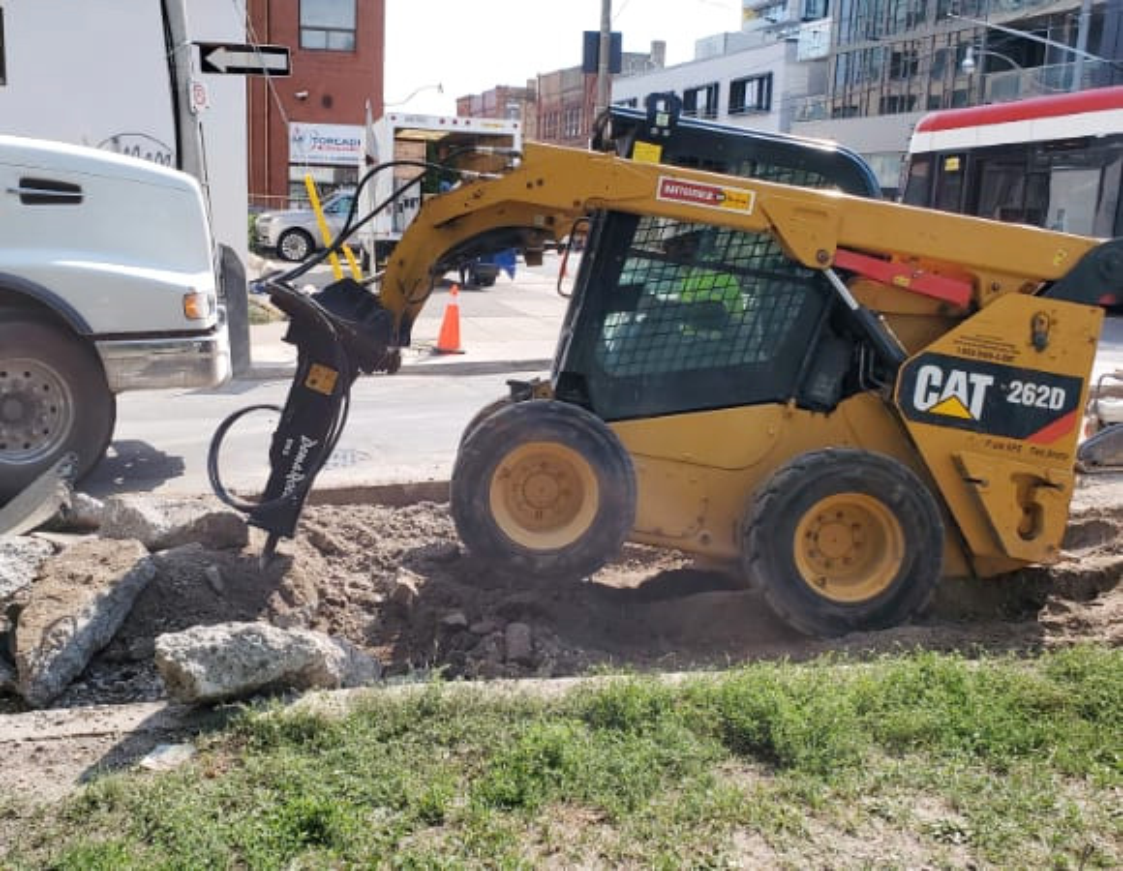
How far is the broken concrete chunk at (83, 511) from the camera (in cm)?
593.4
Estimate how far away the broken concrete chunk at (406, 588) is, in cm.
550.0
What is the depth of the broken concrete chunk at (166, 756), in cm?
360.4
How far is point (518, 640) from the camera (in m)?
4.930
